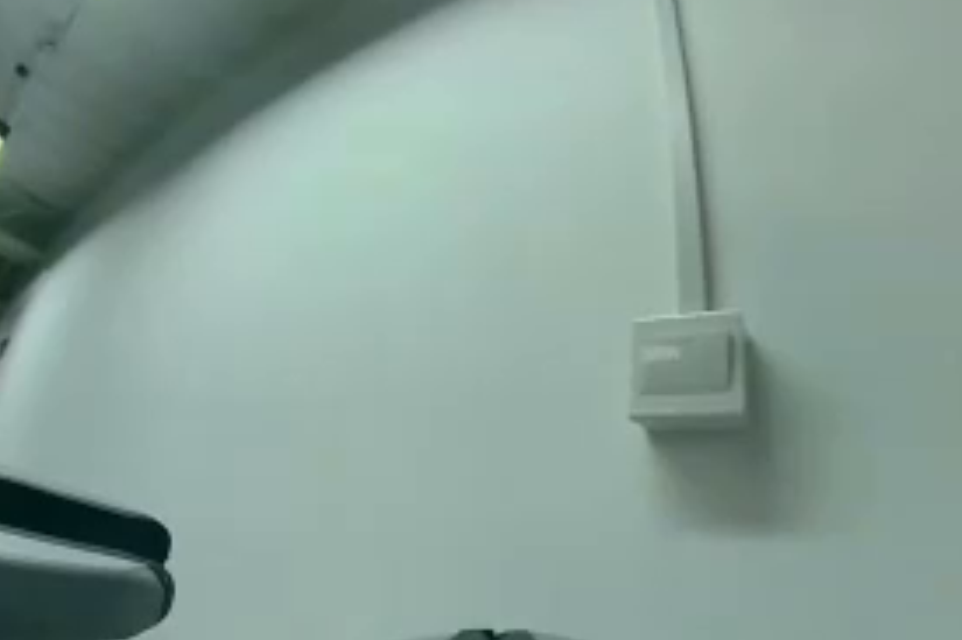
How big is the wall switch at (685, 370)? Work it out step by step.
True size ≈ 8.1 cm
Edge pixels: (634, 370), (746, 370)
Size in pixels = 746 - 634 = 112 px
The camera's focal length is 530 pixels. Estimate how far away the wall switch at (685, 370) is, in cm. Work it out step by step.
Distance = focal length × true size / size in pixels = 530 × 8.1 / 112 = 38.3 cm
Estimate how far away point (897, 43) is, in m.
0.410
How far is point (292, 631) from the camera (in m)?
0.532
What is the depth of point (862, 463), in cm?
32.6
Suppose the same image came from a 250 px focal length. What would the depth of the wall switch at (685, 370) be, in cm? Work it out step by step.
Distance = focal length × true size / size in pixels = 250 × 8.1 / 112 = 18.1 cm
